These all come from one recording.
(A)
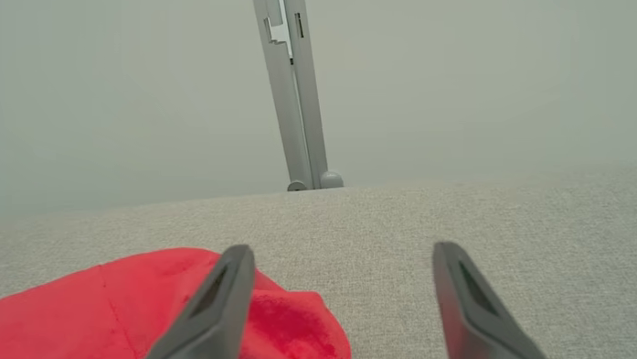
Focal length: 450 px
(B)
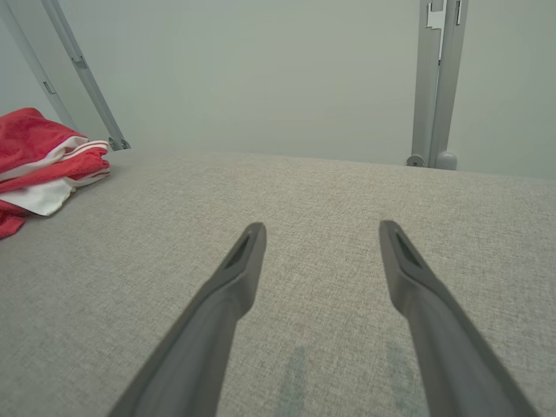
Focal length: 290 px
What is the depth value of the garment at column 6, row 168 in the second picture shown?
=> 0.329 m
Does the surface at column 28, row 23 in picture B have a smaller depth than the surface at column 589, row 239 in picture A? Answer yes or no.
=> no
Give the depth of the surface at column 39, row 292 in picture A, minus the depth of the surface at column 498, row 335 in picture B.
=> 0.150 m
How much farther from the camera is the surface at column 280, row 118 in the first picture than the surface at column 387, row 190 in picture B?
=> 0.498 m
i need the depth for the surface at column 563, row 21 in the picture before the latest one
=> 0.659 m
